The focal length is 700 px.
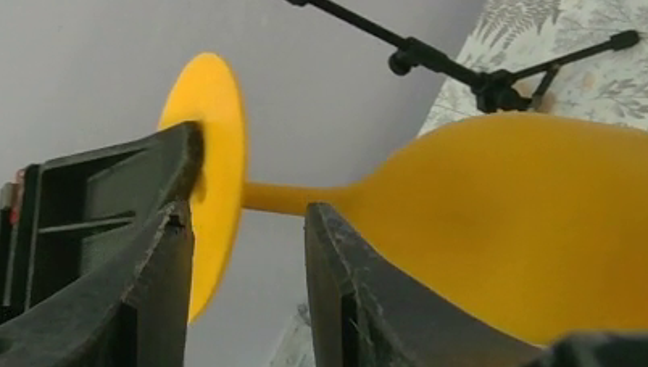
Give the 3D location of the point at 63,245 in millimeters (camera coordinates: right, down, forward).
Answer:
(-90, 21, 234)

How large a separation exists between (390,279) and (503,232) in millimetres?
130

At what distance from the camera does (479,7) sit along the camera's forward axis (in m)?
0.848

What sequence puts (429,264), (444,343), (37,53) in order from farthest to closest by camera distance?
(37,53), (429,264), (444,343)

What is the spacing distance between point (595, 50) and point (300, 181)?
363mm

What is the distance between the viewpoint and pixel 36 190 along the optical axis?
0.236 m

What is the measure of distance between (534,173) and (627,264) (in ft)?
0.133

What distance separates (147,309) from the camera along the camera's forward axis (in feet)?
0.301

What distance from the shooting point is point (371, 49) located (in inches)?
32.06

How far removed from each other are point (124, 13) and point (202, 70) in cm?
55.6

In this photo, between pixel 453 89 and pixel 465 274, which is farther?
pixel 453 89

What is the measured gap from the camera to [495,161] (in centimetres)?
22.9

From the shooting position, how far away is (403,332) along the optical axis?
81mm

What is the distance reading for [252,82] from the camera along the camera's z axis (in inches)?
30.50

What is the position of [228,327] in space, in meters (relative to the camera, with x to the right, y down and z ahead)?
(-0.123, 0.182, 0.892)

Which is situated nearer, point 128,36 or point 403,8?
point 128,36

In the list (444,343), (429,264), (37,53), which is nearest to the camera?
(444,343)

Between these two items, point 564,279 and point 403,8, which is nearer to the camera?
point 564,279

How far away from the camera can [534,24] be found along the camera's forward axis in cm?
71.9

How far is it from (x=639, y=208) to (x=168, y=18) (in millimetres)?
579

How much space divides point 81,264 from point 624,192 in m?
0.181

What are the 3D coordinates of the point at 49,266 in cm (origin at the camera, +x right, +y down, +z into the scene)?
(-9.3, 2.8, 23.0)

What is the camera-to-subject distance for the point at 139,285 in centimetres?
9.4
